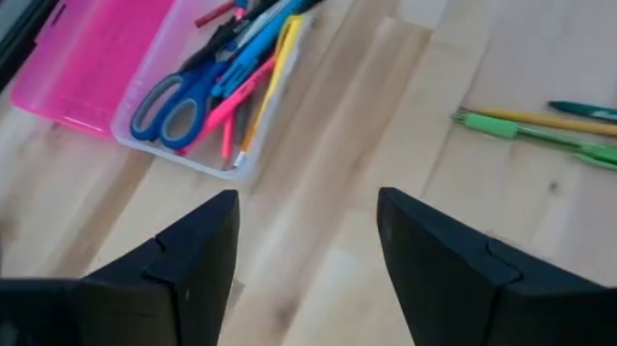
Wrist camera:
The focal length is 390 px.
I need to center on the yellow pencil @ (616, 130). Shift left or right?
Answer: right
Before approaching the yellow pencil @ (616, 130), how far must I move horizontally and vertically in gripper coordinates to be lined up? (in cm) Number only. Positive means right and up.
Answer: [23.0, -3.1]
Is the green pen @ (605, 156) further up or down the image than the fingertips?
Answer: up
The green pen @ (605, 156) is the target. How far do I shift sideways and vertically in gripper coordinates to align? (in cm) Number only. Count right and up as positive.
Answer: [21.7, -4.6]
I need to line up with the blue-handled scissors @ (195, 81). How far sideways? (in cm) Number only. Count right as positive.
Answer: -8.2
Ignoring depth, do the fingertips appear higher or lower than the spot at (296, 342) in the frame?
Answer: higher
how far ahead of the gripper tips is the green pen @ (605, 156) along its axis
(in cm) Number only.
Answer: 15.0
